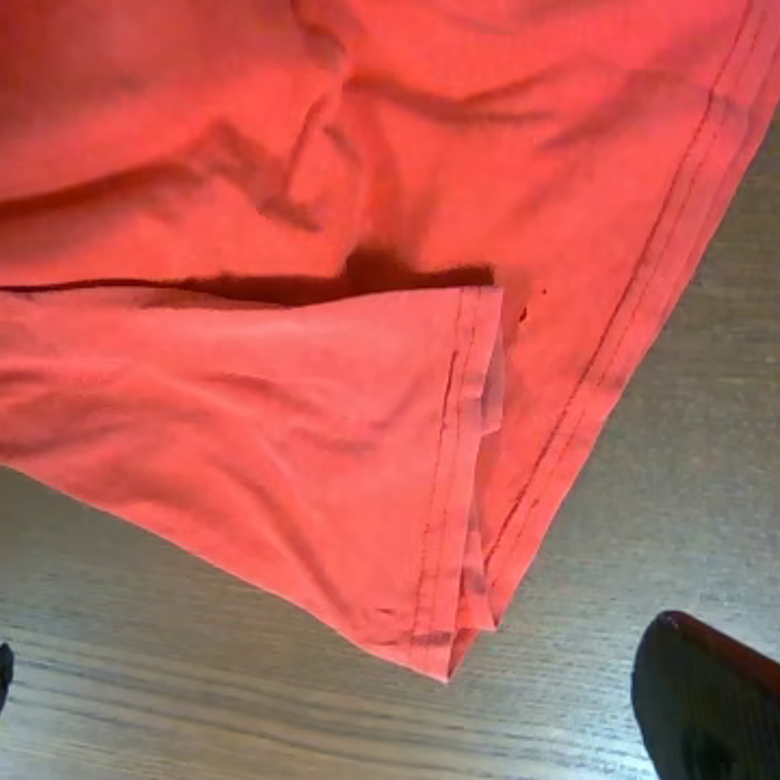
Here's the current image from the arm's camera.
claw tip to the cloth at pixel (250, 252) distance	0.190 meters
